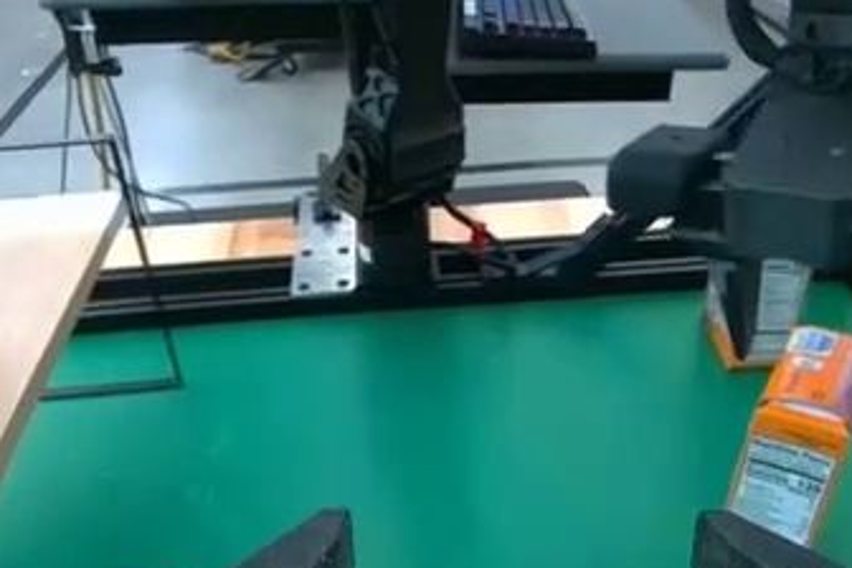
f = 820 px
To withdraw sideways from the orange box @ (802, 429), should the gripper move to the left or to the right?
Left.
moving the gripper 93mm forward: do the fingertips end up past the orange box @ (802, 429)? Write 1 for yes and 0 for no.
0
